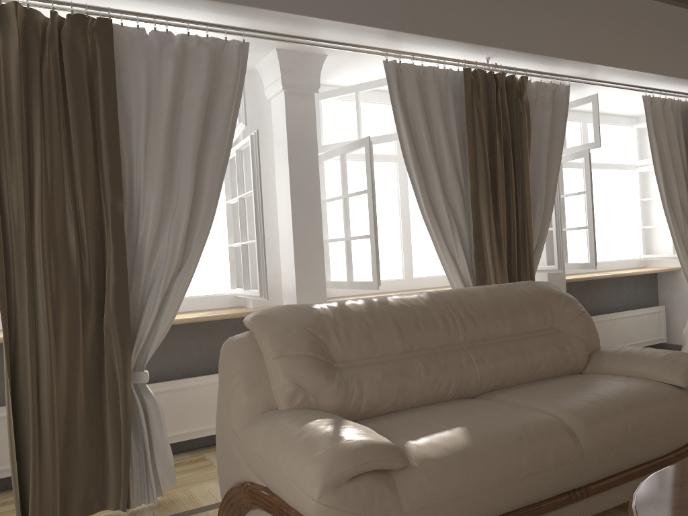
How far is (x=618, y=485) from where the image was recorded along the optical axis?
2.24 meters

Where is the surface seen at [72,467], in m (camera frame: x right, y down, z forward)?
(-1.15, 0.89, 2.53)

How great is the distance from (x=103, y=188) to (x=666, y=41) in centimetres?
417

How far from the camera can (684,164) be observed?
487 cm

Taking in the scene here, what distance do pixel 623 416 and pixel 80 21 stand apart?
8.99 ft

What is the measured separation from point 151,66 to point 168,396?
5.84ft

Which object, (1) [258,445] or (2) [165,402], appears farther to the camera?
(2) [165,402]

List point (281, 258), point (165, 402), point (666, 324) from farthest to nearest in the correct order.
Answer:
point (666, 324), point (281, 258), point (165, 402)

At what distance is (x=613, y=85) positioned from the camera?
4.43 metres

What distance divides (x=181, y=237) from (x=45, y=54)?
37.3 inches

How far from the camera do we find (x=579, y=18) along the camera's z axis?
4.01 metres

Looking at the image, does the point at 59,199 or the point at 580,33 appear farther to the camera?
the point at 580,33

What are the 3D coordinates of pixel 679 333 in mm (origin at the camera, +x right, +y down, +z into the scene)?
(3196, 720, 5673)

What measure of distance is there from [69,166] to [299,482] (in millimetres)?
1700

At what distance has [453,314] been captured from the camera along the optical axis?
2.69 m

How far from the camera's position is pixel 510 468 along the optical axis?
1935 mm

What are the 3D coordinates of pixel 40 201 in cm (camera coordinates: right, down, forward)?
(-124, -23, 244)

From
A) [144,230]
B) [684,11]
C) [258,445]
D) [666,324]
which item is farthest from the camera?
[666,324]

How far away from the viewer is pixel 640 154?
5919mm

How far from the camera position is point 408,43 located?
345cm

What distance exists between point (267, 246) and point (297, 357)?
1674 millimetres

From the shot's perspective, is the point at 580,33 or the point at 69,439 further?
the point at 580,33

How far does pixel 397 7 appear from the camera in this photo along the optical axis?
326 cm
